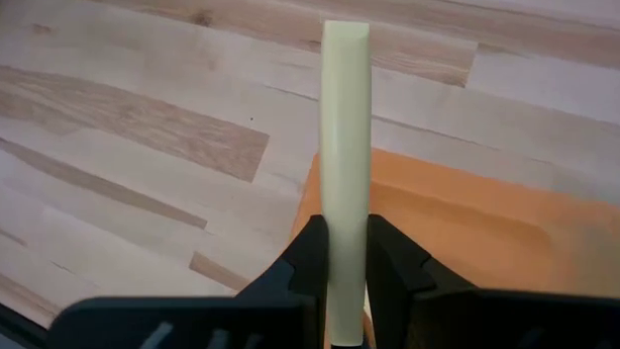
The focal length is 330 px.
Is the separation between point (443, 220) and the camera under 10 cm? Answer in JSON. Answer: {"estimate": false}
What depth does the camera see point (128, 271) at (cm)? Answer in JSON. Answer: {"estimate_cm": 29.5}
which one is more distant point (61, 118) or point (608, 8)
Answer in JSON. Answer: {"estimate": "point (61, 118)"}
distance from camera to point (116, 251) (cm)? Answer in JSON. Answer: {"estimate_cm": 30.1}
